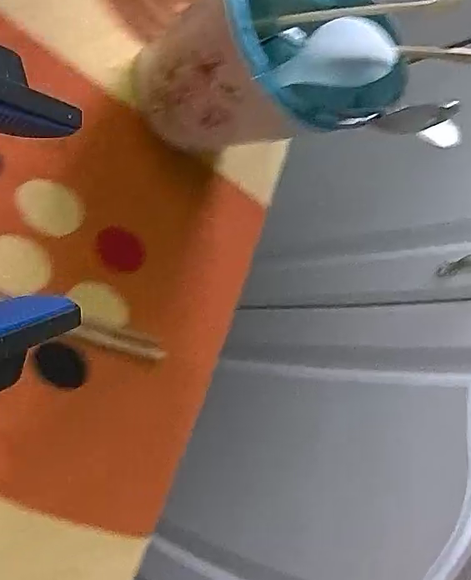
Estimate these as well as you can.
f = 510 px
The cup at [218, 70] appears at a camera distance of 25.6 centimeters.
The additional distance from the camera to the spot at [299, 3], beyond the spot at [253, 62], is 5.8 centimeters.
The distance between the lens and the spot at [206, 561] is 59.9 centimeters.
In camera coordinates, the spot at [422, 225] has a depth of 63.1 centimeters.
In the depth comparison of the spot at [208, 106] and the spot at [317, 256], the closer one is the spot at [208, 106].
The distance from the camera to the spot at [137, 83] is 31.7 centimeters.
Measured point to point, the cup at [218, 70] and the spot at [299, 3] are 9.5 centimeters apart.
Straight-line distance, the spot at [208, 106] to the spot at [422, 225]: 43.6 centimeters.
